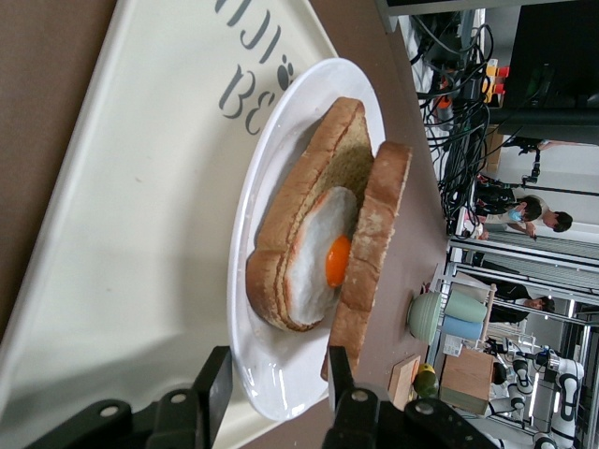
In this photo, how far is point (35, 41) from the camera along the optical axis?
0.105m

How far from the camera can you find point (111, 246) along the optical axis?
13.7 centimetres

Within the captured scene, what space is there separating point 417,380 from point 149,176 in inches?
40.64

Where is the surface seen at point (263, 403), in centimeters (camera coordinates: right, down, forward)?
(-2.1, 9.2, 19.0)

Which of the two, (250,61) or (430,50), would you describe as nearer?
(250,61)

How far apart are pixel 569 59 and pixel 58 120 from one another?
0.980 m

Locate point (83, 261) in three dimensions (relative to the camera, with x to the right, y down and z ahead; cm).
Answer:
(-7.8, 1.2, 12.8)

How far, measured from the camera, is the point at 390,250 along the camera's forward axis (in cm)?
55.3

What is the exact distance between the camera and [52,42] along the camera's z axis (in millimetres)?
109

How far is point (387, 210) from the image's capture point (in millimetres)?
196

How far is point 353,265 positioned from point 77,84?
147mm

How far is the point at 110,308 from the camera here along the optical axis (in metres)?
0.141

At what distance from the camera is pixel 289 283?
0.685 feet

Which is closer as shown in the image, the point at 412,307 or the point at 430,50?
the point at 430,50

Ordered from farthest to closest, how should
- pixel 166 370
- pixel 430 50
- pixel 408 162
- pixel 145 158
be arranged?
1. pixel 430 50
2. pixel 408 162
3. pixel 166 370
4. pixel 145 158

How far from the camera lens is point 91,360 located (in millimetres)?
137

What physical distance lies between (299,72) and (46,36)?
14.9 cm

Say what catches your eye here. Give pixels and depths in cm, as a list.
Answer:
- egg slice (324, 257): 22.5 cm
